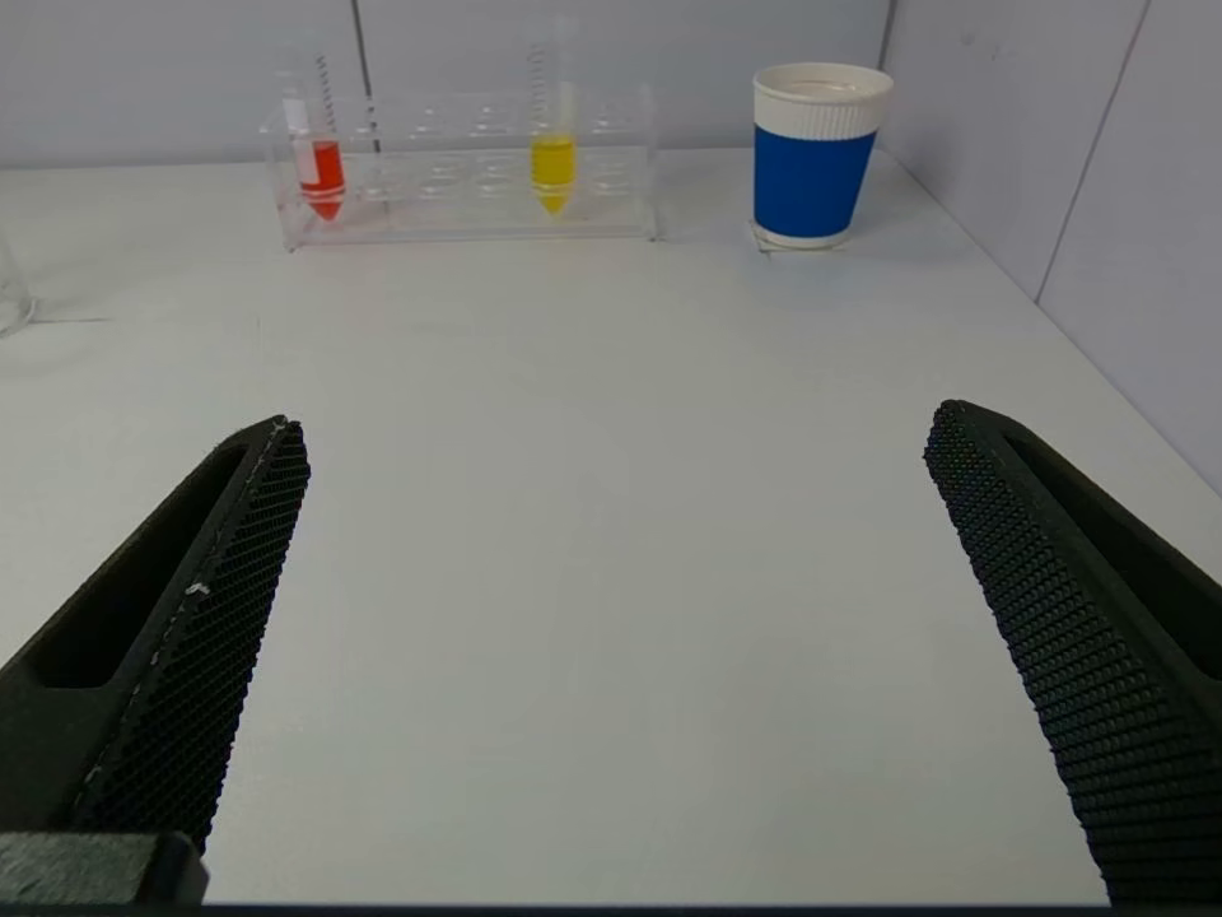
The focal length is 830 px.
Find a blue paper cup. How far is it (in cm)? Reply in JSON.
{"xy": [821, 99], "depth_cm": 43.9}
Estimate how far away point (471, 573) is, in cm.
29.8
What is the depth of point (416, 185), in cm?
60.6
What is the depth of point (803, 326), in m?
0.43
